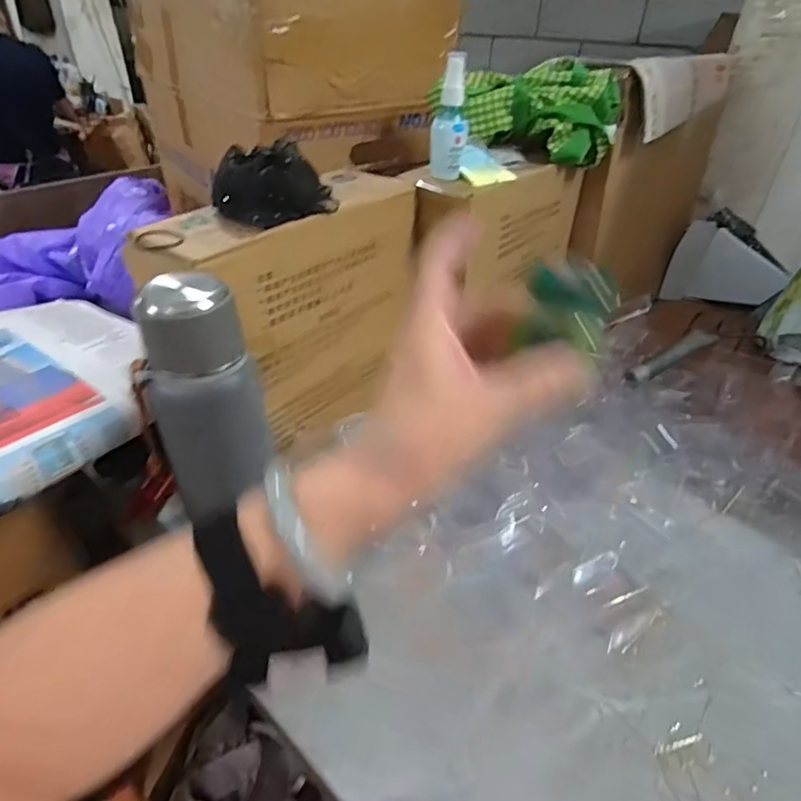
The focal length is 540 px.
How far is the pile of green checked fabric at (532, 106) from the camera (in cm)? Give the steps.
Edges: (463, 111), (621, 111)
Real size ≈ 20.0 cm
Size in the image = 621 - 463 = 158 px
Distance = focal length · real size / size in the image = 540 · 20.0 / 158 = 68.4 cm
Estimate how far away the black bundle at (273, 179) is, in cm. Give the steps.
Edges: (211, 201), (337, 201)
Real size ≈ 11.5 cm
Size in the image = 337 - 211 = 126 px
Distance = focal length · real size / size in the image = 540 · 11.5 / 126 = 49.3 cm
